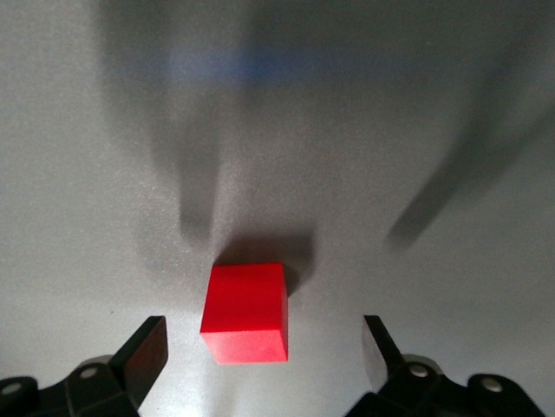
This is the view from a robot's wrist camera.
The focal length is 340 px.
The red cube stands 3.5 centimetres high.
